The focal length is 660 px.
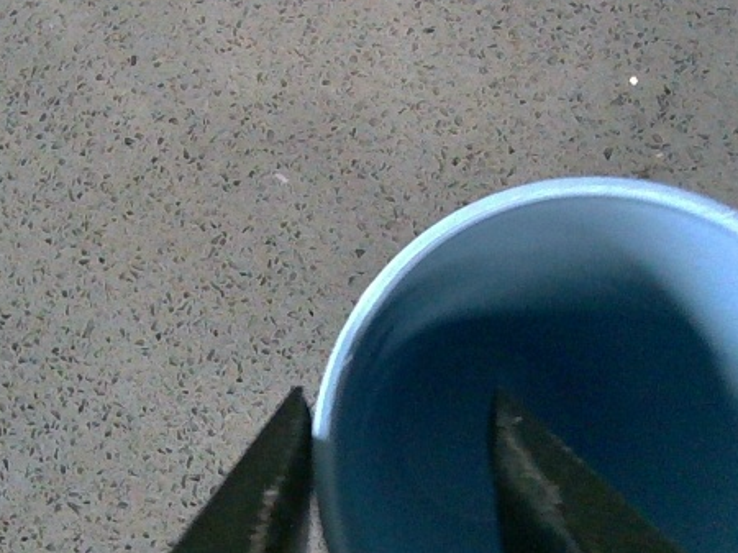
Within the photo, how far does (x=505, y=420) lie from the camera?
0.092m

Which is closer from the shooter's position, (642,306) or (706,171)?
(642,306)

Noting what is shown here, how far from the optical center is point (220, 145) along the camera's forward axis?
0.713 feet

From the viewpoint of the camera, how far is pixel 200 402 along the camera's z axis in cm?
19.5

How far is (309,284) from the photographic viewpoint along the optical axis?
8.03 inches

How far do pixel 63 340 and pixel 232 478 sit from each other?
14.6 cm

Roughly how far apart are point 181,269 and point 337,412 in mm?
137

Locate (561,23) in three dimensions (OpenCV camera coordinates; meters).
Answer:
(0.066, -0.086, 0.227)

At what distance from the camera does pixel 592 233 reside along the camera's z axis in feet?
0.315

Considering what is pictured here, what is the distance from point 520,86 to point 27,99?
172mm

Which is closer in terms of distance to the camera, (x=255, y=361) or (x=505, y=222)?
(x=505, y=222)

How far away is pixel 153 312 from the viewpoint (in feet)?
0.664

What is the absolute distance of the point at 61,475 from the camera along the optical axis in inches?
7.46

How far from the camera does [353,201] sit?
0.211 m

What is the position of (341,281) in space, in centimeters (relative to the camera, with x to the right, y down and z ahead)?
(-0.9, 0.2, 20.4)

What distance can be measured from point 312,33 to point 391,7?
29mm

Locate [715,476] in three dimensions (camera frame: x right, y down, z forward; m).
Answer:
(0.057, 0.033, 0.112)

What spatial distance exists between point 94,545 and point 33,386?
5.2 centimetres

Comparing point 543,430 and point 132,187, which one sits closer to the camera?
point 543,430

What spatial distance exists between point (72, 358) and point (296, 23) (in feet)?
0.447

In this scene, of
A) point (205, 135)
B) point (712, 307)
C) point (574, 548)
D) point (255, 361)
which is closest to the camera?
point (574, 548)

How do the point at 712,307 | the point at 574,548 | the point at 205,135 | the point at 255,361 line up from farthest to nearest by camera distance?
the point at 205,135 → the point at 255,361 → the point at 712,307 → the point at 574,548

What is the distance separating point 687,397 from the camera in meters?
0.117
